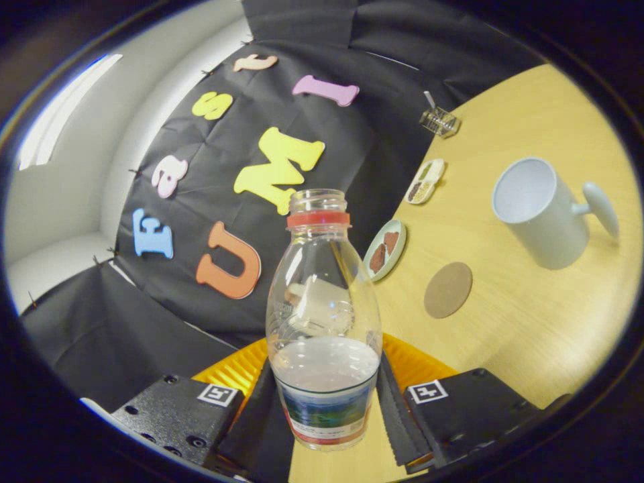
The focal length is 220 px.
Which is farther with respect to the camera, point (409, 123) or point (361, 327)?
point (409, 123)

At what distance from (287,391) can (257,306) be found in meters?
0.911

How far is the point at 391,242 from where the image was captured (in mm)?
541

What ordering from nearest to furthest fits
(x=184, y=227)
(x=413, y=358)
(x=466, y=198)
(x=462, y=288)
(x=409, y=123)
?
(x=413, y=358) < (x=462, y=288) < (x=466, y=198) < (x=409, y=123) < (x=184, y=227)

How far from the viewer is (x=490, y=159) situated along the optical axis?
1.097 ft

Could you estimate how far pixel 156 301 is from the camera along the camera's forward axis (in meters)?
0.916

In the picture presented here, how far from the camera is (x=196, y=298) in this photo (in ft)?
3.060

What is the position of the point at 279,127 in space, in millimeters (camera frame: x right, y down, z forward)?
(-183, -568, 819)

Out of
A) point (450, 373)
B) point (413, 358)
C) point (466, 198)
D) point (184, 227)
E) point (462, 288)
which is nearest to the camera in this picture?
point (450, 373)

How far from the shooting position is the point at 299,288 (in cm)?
9.2

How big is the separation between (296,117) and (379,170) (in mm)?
444

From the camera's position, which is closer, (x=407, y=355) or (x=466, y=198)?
(x=407, y=355)

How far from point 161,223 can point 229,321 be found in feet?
2.259

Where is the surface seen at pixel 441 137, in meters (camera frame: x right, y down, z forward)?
(0.442, -0.448, 0.643)

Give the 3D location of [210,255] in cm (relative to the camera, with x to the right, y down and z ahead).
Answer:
(-50.7, 6.8, 91.4)

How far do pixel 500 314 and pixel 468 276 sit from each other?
0.315ft

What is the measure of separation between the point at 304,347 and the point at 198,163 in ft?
3.613

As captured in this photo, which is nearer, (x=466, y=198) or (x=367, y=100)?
(x=466, y=198)

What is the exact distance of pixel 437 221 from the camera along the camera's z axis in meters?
0.435

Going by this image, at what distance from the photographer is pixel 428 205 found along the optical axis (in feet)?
1.692

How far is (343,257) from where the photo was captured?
0.098m

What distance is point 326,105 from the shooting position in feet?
2.547

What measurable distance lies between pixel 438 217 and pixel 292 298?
0.452m
